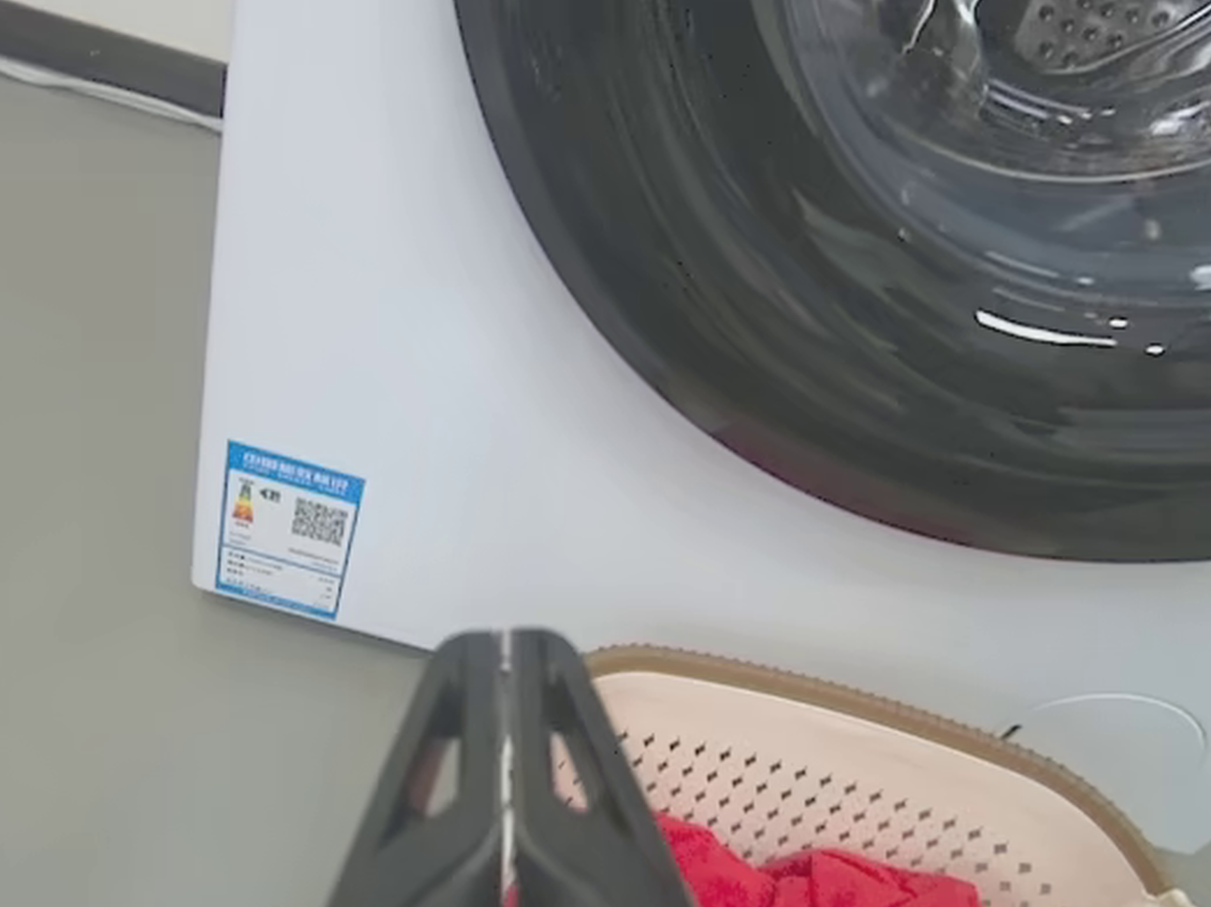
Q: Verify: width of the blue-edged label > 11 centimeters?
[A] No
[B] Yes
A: [A] No
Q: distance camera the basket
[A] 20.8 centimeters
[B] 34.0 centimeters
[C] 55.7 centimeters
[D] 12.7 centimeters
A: [C] 55.7 centimeters
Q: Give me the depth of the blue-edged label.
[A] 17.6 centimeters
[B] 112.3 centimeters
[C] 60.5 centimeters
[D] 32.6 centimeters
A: [C] 60.5 centimeters
